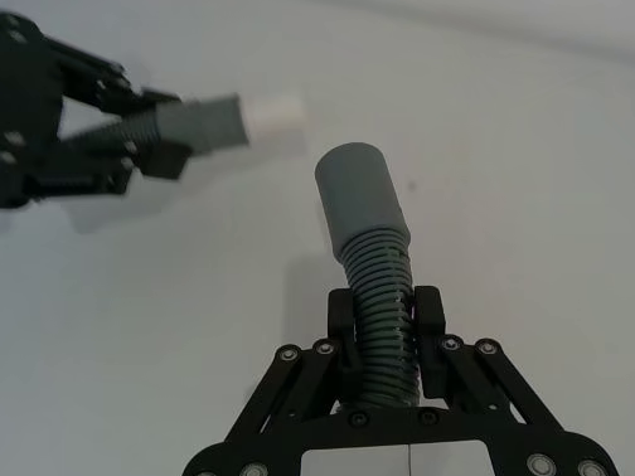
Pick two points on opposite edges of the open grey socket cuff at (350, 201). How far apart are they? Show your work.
True size ≈ 2.8 cm
Endpoints: (323, 209), (395, 189)
Size in the image = √((395 − 323)² + (209 − 189)²) = 75 px
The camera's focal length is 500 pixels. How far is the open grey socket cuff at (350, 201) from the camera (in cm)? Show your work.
Depth = focal length × true size / size in the image = 500 × 2.8 / 75 = 18.7 cm
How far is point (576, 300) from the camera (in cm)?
21.3
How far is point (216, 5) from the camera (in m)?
0.311
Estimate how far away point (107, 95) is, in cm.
22.0
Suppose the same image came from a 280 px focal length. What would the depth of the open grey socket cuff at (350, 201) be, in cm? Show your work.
Depth = focal length × true size / size in the image = 280 × 2.8 / 75 = 10.5 cm
